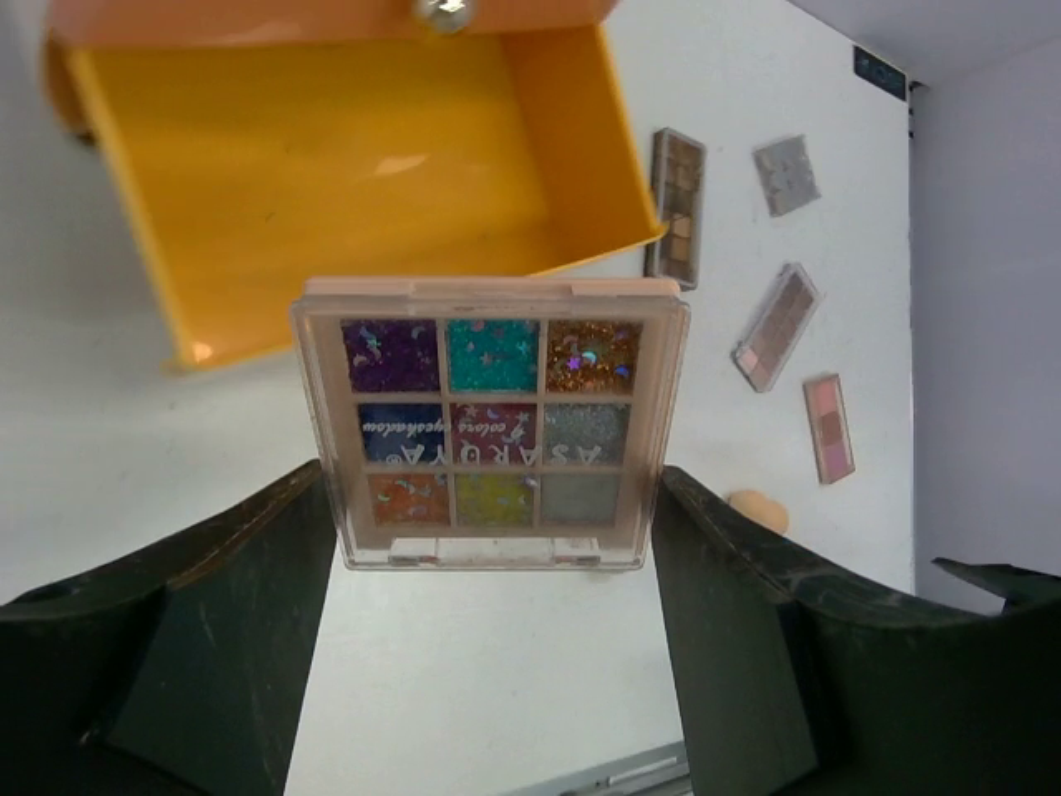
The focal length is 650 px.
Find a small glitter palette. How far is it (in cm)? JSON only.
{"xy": [491, 413], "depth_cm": 12.9}
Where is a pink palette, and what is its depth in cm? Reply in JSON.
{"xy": [823, 393], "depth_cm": 65.6}
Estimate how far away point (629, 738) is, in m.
0.516
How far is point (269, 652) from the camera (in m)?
0.107
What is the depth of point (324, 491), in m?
0.136
